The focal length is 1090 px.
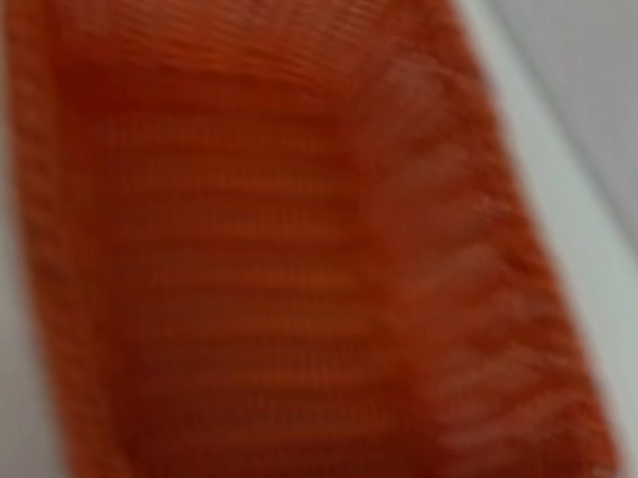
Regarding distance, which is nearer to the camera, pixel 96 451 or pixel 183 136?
pixel 96 451

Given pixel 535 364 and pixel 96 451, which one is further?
pixel 535 364

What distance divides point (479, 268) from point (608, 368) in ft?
0.392

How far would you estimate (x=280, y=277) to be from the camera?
0.474 metres

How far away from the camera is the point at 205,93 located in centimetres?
52.2

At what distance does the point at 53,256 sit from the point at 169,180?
0.441 ft

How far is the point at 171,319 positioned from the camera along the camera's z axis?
17.40 inches

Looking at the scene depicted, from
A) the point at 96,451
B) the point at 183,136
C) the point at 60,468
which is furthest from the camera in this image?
the point at 183,136

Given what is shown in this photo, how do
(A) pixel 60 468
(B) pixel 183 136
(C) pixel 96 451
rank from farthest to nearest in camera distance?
(B) pixel 183 136 → (A) pixel 60 468 → (C) pixel 96 451

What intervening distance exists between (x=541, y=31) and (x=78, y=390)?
1.349 ft

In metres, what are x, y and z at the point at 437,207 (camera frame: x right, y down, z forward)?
(0.053, -0.014, 0.485)

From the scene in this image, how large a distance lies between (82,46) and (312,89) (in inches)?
4.49

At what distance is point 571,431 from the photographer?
0.398 m

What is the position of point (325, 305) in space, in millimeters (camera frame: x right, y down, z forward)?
(3, 29, 475)

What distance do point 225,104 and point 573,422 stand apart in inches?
8.93

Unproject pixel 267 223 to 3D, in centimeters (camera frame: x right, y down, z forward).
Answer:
(-2.3, -0.7, 49.0)

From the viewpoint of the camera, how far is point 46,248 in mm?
356

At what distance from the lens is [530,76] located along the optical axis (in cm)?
63.9

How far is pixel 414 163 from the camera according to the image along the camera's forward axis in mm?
505

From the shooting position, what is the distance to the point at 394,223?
1.647 feet

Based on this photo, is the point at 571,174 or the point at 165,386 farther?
the point at 571,174

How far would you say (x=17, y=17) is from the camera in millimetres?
406

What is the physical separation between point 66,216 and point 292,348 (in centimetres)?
12.7
